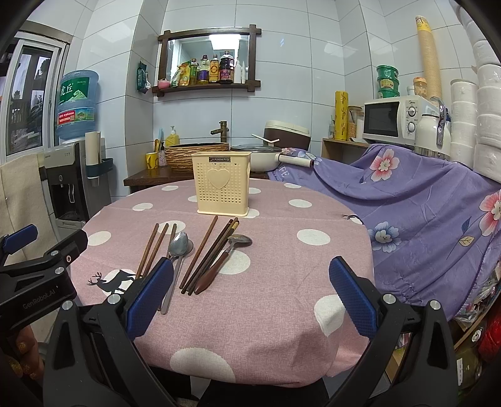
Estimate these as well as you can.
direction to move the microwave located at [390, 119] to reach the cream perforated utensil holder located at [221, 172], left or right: left
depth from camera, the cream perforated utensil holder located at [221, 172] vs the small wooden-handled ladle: farther
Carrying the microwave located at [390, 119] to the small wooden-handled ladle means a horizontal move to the left in the frame.
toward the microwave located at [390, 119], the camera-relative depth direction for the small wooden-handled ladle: farther
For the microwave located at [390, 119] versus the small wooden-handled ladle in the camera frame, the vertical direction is up.
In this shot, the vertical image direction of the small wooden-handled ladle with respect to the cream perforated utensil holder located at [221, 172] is down.
